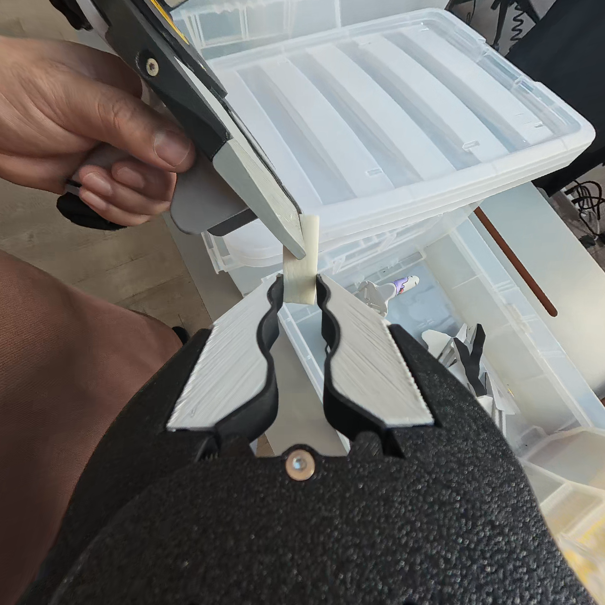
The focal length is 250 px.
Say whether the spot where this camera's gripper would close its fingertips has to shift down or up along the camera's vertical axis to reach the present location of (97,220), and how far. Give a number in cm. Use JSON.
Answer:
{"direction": "up", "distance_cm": 4.0}

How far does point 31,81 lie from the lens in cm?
10.9

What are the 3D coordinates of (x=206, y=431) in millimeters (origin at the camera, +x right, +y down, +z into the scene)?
(-23, 31, 62)

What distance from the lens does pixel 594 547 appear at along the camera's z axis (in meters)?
0.264

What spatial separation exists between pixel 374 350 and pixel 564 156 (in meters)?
0.484

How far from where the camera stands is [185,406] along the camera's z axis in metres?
0.067

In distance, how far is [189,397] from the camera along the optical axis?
2.72 inches

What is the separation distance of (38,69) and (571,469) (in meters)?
0.645

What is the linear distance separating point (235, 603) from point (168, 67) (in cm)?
15.5

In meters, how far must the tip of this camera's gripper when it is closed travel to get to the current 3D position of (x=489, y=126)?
0.415

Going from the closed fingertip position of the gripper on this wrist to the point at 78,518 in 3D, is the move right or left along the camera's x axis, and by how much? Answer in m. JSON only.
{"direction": "left", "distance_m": 0.041}

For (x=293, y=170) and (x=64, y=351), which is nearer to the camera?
(x=64, y=351)

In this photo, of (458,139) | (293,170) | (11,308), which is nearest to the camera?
(11,308)

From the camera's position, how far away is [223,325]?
0.096 metres

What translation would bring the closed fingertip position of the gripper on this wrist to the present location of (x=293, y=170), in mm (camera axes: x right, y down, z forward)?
(-11, -148, 159)

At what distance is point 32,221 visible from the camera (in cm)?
117.7

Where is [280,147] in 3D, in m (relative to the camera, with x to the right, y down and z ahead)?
(-0.028, -0.202, 0.330)

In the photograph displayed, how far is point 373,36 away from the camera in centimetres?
46.1

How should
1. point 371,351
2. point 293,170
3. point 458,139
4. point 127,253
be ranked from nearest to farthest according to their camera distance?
1. point 371,351
2. point 293,170
3. point 458,139
4. point 127,253

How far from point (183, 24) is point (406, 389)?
0.583 meters

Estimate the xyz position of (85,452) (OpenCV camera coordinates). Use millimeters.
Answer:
(-148, 102, 173)

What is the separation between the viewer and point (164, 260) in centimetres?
118.6

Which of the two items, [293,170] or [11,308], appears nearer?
[11,308]

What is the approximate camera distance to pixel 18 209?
1.184m

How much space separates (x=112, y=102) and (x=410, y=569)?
179mm

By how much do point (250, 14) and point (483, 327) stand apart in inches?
25.65

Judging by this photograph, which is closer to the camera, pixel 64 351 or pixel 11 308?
pixel 11 308
